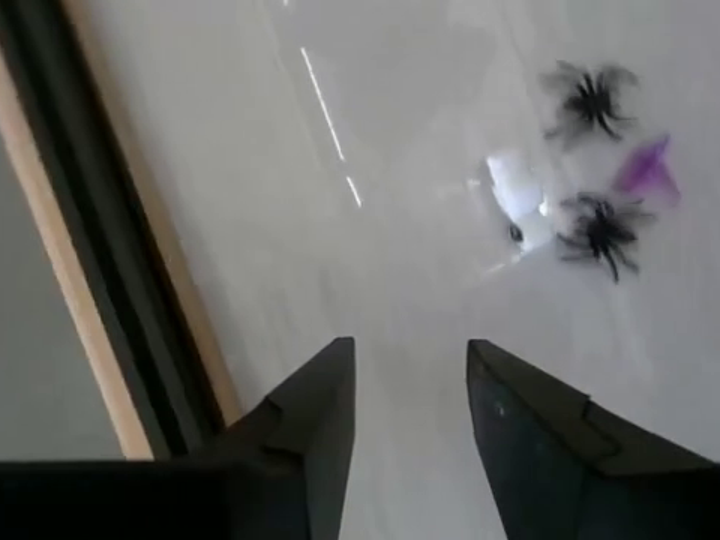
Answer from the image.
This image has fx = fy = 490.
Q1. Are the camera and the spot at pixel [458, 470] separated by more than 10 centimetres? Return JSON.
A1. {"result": true}

